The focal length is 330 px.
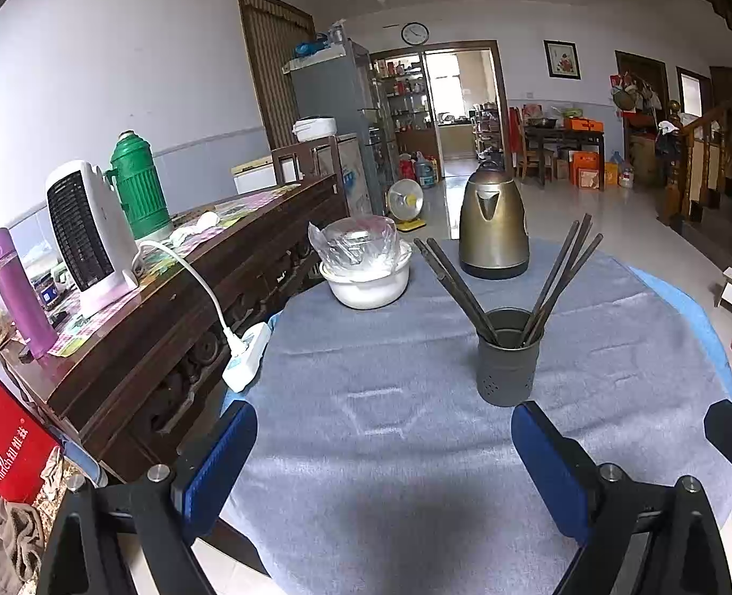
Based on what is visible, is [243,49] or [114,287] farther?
[243,49]

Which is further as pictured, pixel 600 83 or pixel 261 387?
pixel 600 83

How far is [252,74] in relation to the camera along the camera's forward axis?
2292mm

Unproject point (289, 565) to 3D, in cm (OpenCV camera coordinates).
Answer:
(-8.4, 27.2, 24.5)

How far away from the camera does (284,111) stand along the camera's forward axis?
273.6cm

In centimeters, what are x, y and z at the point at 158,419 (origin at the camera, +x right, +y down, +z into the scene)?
(-32.1, 18.0, 40.2)

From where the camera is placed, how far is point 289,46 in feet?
8.79

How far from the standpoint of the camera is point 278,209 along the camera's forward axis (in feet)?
2.48

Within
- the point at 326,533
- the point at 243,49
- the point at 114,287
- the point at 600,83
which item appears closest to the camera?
the point at 326,533

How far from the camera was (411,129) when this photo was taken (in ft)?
13.45

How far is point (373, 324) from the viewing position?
582 millimetres

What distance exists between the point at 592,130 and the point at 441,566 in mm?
4875

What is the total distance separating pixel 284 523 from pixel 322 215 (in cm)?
85.8

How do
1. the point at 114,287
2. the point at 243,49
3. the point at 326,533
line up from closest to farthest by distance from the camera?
the point at 326,533
the point at 114,287
the point at 243,49

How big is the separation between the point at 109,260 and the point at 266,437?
36.5 centimetres

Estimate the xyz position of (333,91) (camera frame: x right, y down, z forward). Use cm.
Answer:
(-33.5, -199.8, 272.1)

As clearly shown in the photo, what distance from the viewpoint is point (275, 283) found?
74.7cm

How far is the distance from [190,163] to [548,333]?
213.3cm

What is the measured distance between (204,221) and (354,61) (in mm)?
2748

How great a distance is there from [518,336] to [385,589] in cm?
32.2

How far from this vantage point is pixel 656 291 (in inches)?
18.59

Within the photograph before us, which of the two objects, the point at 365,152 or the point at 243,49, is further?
the point at 365,152

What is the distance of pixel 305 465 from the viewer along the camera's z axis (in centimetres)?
35.2
